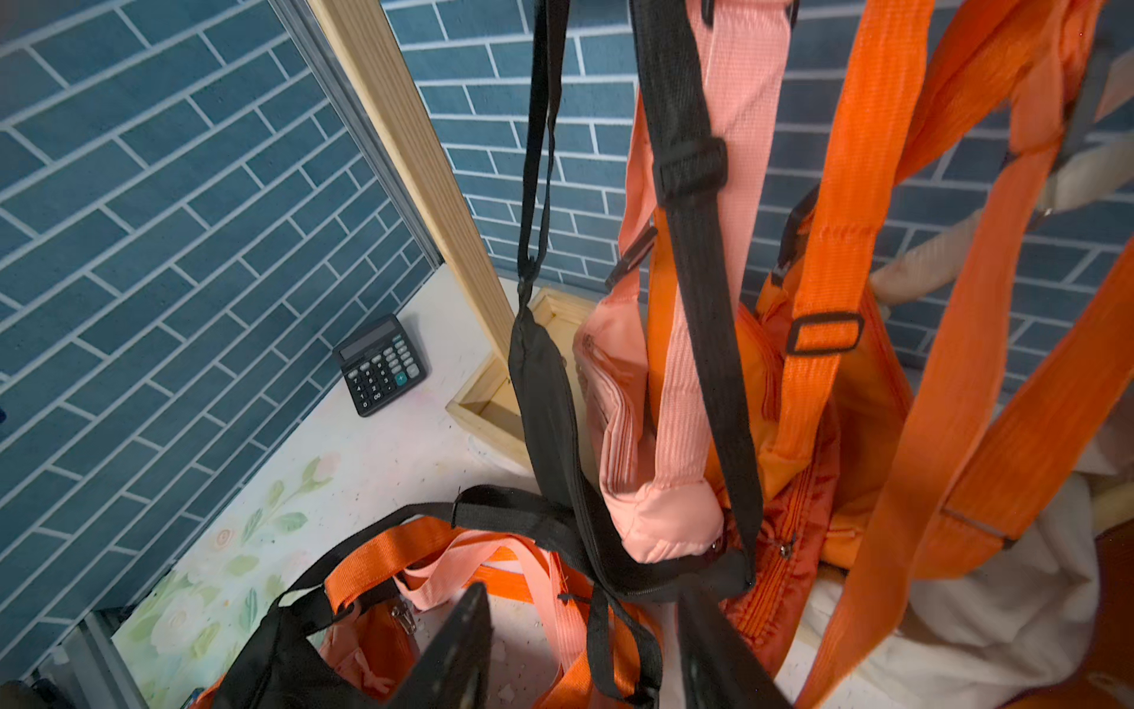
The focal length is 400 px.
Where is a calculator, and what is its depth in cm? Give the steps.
Position in the image: (380, 363)
Edges: (347, 382), (412, 343)
Size in pixels = √((412 - 347)² + (382 - 343)²) = 76 px
Physical size ≈ 11.8 cm
Depth = focal length × physical size / size in pixels = 400 × 11.8 / 76 = 62.1 cm
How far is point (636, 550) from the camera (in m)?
0.297
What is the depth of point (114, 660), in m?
0.497
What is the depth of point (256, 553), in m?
0.539
